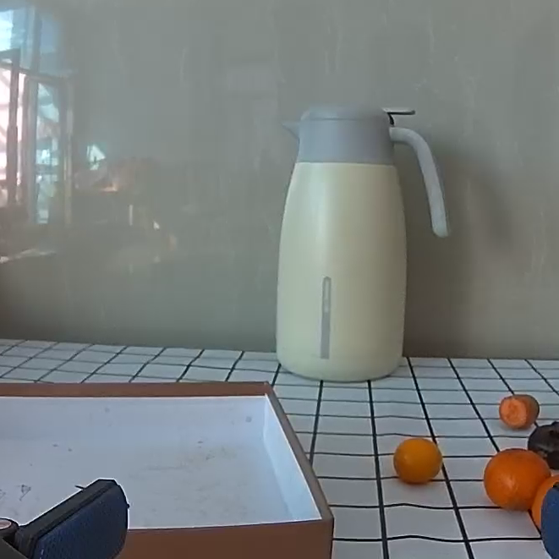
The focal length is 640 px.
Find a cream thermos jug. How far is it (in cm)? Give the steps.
Pixel: (342, 249)
Endpoints: (351, 381), (375, 107)
Size in pixels = sqrt((375 - 351)^2 + (381 - 107)^2) = 275 px
Real size: about 27.3 cm
Depth = focal length * real size / size in pixels = 640 * 27.3 / 275 = 63.5 cm
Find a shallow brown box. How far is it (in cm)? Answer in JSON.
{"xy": [33, 478], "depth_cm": 38.1}
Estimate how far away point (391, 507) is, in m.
0.383
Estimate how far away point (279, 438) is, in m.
0.405
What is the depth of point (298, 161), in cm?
62.5
